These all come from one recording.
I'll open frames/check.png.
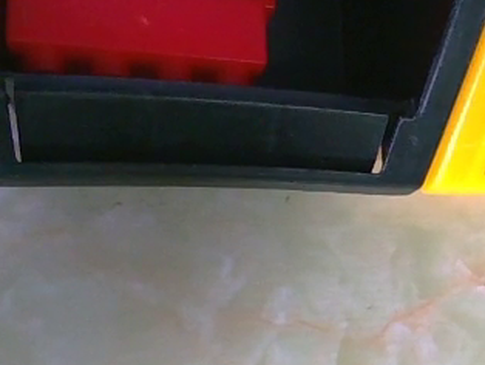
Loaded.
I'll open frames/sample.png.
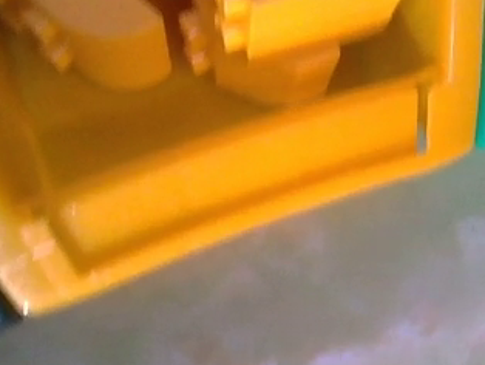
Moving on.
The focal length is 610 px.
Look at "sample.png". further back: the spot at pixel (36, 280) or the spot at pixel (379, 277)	the spot at pixel (379, 277)
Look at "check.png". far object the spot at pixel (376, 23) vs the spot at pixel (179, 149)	the spot at pixel (376, 23)
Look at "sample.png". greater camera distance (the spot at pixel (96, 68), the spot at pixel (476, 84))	the spot at pixel (96, 68)
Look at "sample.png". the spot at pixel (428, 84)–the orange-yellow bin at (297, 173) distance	3.8 cm
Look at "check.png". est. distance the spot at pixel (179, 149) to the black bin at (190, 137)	0.4 cm
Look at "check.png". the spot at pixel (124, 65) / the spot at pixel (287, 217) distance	6.7 cm
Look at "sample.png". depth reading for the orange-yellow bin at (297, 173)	14.7 cm
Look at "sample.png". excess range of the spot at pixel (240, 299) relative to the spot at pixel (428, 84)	3.5 cm
